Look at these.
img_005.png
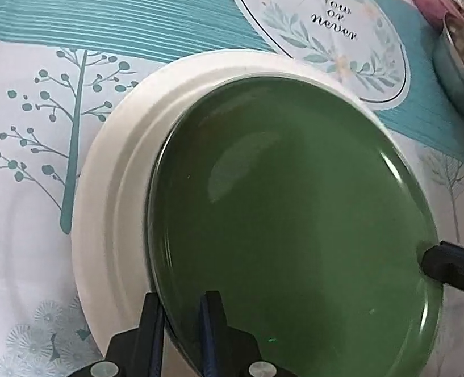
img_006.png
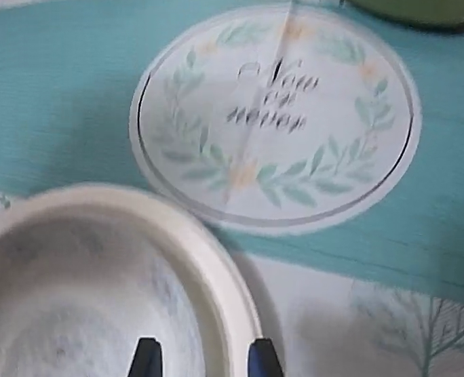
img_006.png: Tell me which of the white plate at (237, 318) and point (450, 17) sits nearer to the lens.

the white plate at (237, 318)

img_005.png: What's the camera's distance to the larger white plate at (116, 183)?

14.5 centimeters

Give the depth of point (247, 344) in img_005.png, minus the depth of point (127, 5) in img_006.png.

-27.4 centimeters

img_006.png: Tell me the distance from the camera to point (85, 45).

34.5 centimeters

